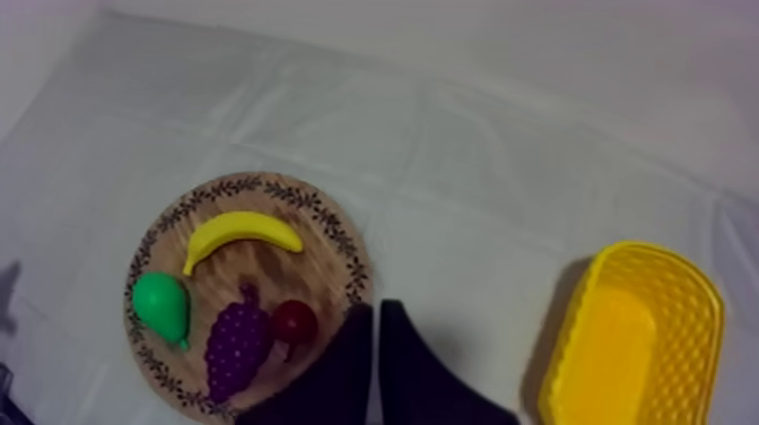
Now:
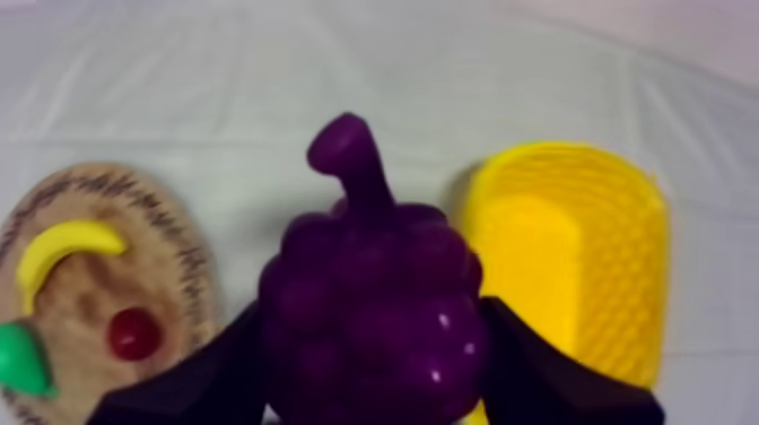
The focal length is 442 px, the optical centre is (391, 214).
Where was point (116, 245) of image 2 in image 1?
[296, 244]
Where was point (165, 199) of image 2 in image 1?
[344, 221]
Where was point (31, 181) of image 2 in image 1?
[217, 172]
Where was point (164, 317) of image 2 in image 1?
[321, 314]
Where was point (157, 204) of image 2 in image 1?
[338, 223]
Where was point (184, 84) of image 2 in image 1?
[376, 140]
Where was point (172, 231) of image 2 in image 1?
[346, 247]
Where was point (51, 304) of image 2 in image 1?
[210, 274]
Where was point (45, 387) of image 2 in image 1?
[181, 338]
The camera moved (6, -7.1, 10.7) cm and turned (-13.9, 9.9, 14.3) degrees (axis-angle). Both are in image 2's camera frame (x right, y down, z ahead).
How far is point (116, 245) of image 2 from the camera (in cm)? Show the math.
Match in image 1: (296, 244)
Lens distortion: too large to triangulate
Estimated depth ≈ 33.6 cm
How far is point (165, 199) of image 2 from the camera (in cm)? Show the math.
Match in image 1: (344, 221)
Lens distortion: too large to triangulate
Estimated depth ≈ 35.9 cm
